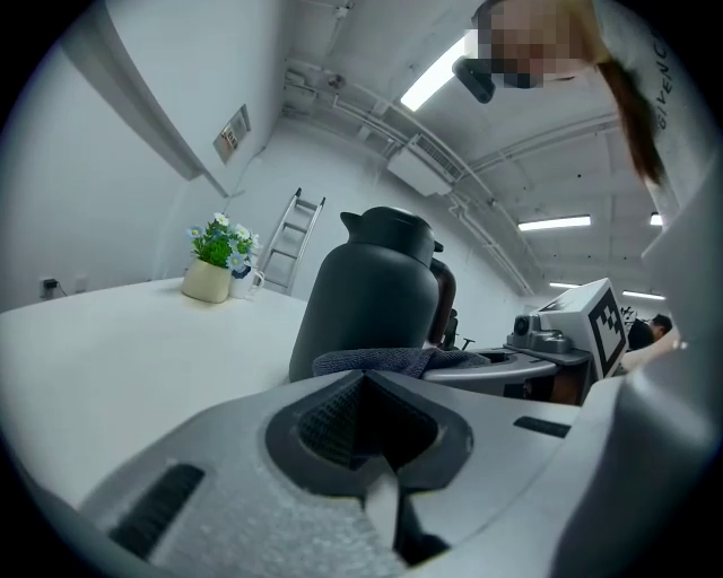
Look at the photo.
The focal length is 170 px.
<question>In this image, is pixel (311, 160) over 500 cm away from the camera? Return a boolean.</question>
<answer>False</answer>
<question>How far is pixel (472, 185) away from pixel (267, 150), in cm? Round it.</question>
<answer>Just about 350 cm.</answer>
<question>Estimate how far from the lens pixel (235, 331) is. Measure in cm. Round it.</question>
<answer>24 cm from the camera.</answer>
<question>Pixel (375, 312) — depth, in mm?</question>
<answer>Pixel (375, 312) sits about 136 mm away.</answer>
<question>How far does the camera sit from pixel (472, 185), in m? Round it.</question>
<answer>Depth: 2.58 m.</answer>
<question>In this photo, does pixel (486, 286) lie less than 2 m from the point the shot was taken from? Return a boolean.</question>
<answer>False</answer>
